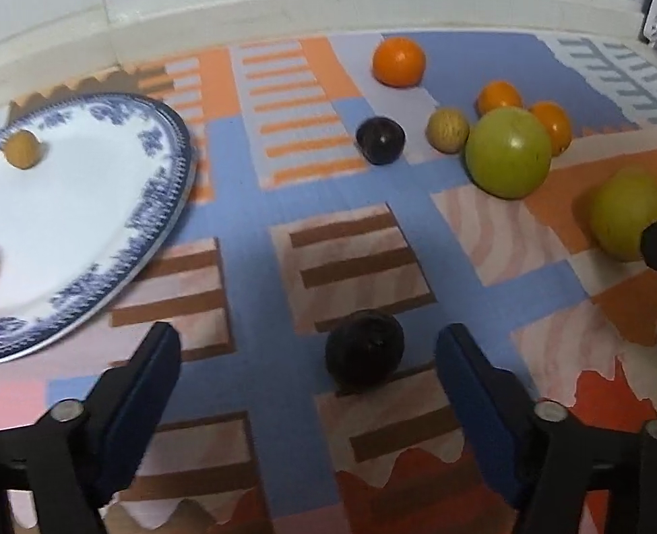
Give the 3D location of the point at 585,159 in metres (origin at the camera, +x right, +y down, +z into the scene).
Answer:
(0.179, -0.068, 0.239)

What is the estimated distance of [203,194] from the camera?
0.212m

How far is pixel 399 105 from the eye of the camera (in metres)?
0.267

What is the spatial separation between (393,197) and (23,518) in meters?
0.231

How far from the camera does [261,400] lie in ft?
0.485

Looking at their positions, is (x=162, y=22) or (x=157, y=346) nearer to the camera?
(x=157, y=346)

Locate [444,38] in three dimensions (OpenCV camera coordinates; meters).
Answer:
(0.113, -0.213, 0.338)

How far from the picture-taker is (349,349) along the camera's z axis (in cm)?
13.9

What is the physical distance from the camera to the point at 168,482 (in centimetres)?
12.7

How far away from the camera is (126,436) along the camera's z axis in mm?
74

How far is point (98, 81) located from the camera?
286 mm

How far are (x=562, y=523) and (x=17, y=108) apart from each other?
421mm

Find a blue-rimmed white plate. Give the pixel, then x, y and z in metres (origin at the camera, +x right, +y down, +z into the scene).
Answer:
(89, 226), at (-0.125, -0.018, 0.192)

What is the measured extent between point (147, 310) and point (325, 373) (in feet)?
0.267

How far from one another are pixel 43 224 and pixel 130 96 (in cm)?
11.7

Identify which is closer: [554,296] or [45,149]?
[554,296]

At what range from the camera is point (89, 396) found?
2.98 inches

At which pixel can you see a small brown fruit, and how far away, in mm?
(20, 147), 209 mm

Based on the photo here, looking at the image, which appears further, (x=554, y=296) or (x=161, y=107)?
(x=161, y=107)

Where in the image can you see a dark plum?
(365, 345)
